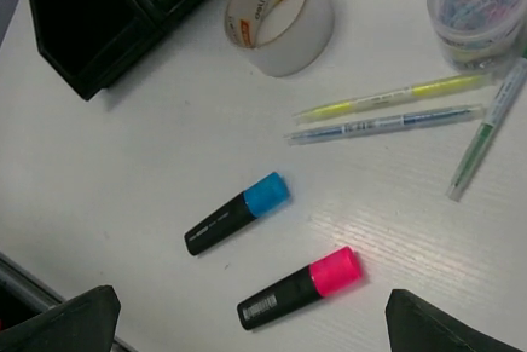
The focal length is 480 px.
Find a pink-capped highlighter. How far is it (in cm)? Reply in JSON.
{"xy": [323, 277], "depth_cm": 34.0}
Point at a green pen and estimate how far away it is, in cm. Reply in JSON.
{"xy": [514, 82], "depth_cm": 30.7}
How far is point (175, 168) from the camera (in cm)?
46.3
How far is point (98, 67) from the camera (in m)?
0.498
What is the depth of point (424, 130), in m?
0.338
